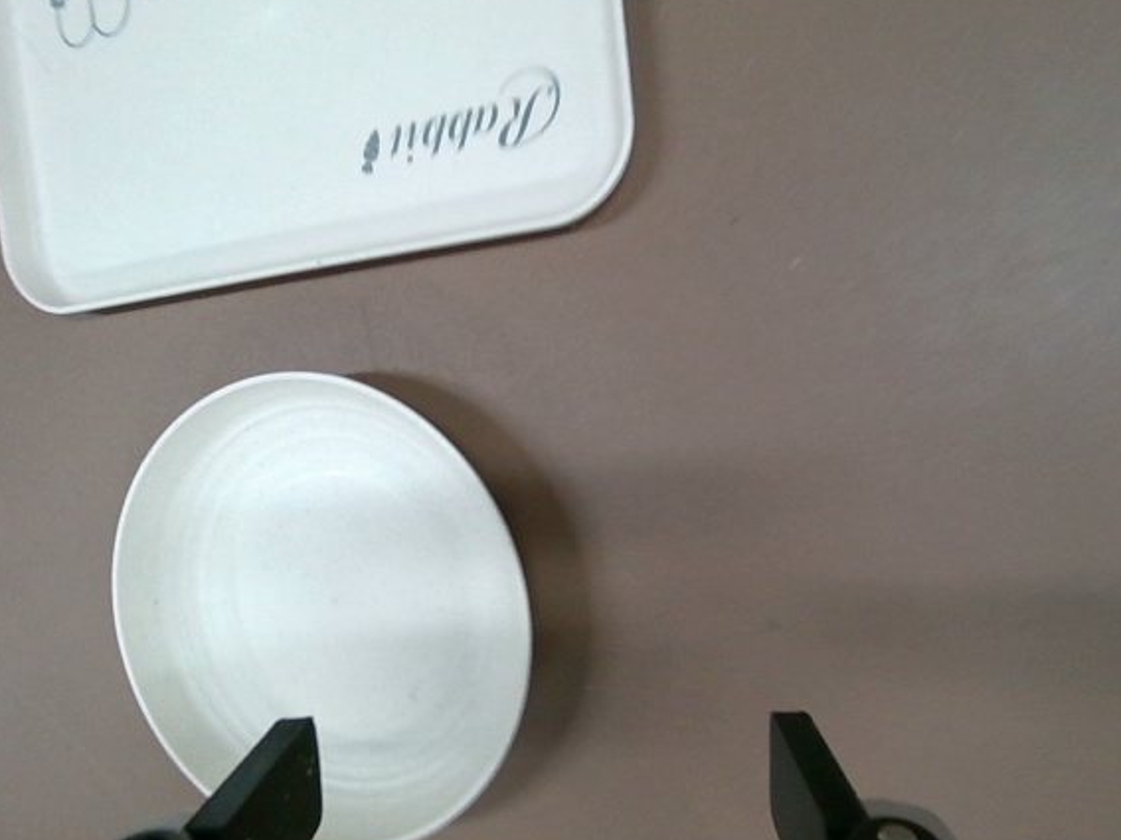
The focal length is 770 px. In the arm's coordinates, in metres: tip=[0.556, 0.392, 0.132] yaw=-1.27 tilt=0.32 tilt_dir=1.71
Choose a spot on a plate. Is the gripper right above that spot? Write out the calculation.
Plate: pixel (317, 564)
Spot straight below the gripper: (672, 585)
Gap right in the image ≈ -0.155 m
Gap up in the image ≈ 0.001 m
Image right, in the arm's axes = (cos(yaw), sin(yaw)) = (cos(-1.27), sin(-1.27)) = (0.296, -0.955)
Image up, in the arm's axes = (-sin(yaw), cos(yaw)) = (0.955, 0.296)
Move = gap right · image right + gap up · image up = -0.155 · (0.296, -0.955) + 0.001 · (0.955, 0.296) = (-0.045, 0.148) m
New position = tip + move = (0.556, 0.392) + (-0.045, 0.148) = (0.511, 0.540) m
Distance to move = √((-0.045)² + 0.148²) = 0.155 m
Lined up (within 0.02 m)? 0.155 ≥ 0.02, so no
